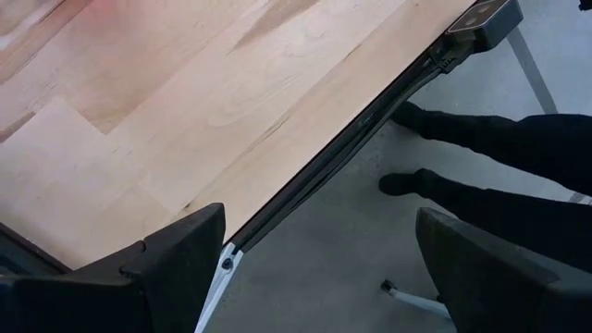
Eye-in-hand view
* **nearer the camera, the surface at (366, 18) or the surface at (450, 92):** the surface at (366, 18)
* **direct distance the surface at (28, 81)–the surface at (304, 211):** 1053 millimeters
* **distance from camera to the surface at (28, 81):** 227 millimeters
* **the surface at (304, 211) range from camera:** 1226 millimeters
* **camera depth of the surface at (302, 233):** 1243 millimeters
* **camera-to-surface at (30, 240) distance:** 246 millimeters
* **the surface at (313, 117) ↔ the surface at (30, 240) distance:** 266 millimeters
